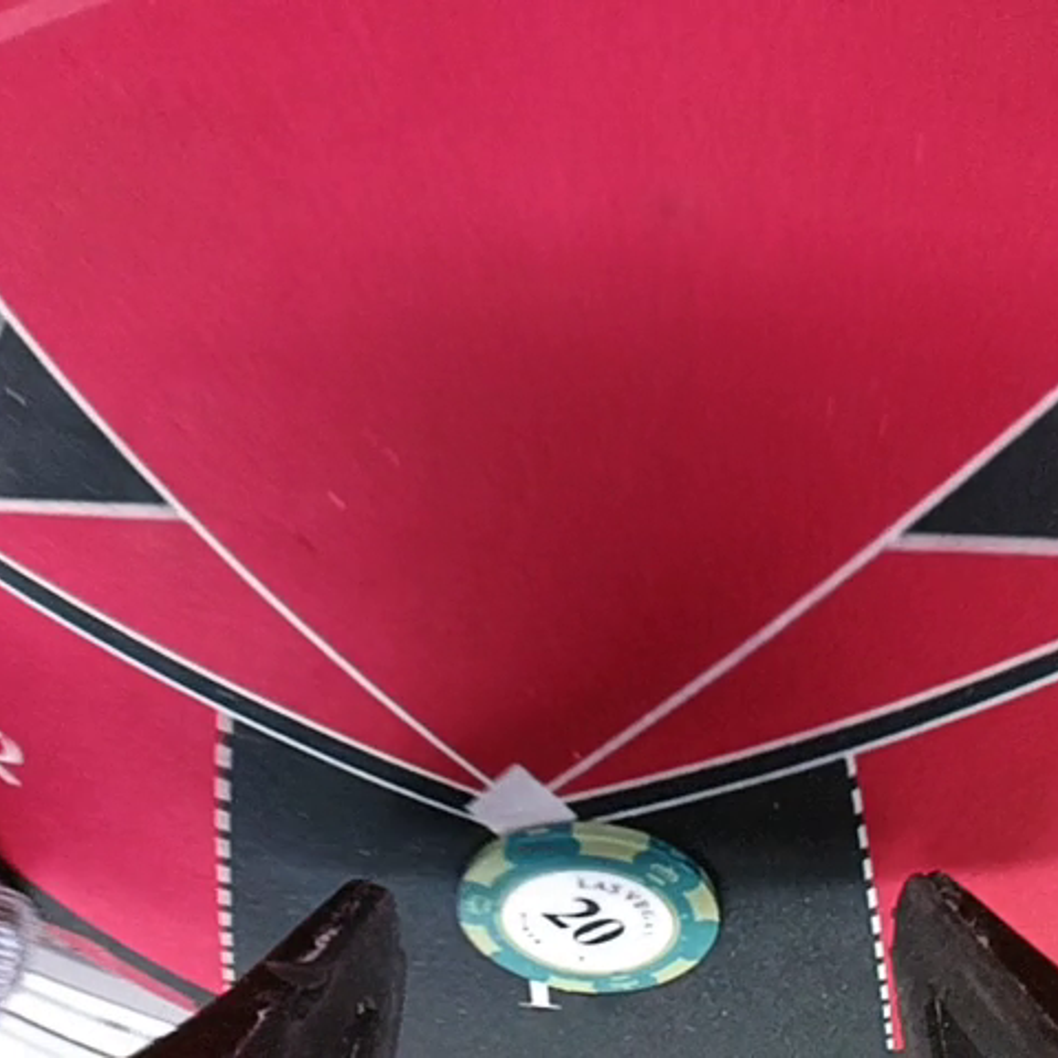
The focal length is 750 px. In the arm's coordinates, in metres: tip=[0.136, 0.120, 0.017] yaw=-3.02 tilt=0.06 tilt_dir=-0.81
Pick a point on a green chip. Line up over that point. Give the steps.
Green chip: at (576, 904)
Spot straight below the gripper: (647, 888)
Offset right in the image ≈ -0.011 m
Offset up in the image ≈ -0.005 m
Image right, in the arm's axes = (cos(yaw), sin(yaw)) = (cos(-3.02), sin(-3.02)) = (-0.993, -0.121)
Image up, in the arm's axes = (-sin(yaw), cos(yaw)) = (0.121, -0.993)
Move = offset right × image right + offset up × image up = -0.011 × (-0.993, -0.121) + (-0.005) × (0.121, -0.993) = (0.010, 0.006) m
Goal = tip + move = (0.136, 0.120) + (0.010, 0.006) = (0.146, 0.126) m
Distance to move = √(0.010² + 0.006²) = 0.012 m
Lined up before moving (within 0.02 m)? 0.012 < 0.02, so yes
